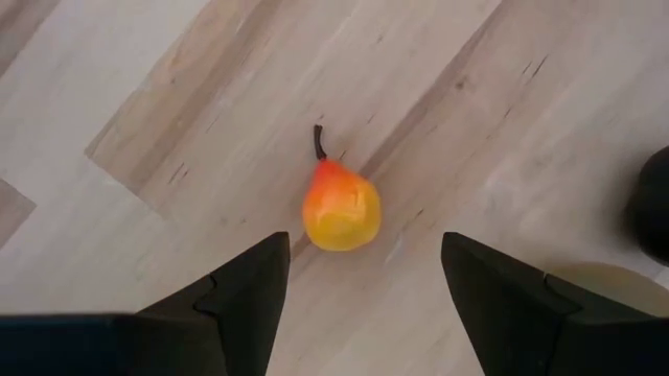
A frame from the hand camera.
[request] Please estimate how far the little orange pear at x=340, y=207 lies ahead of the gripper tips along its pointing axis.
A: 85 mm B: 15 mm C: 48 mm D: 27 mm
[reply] B
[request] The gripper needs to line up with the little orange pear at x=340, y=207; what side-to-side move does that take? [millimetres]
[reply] 9 mm left
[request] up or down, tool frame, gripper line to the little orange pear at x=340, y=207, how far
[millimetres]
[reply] 9 mm up
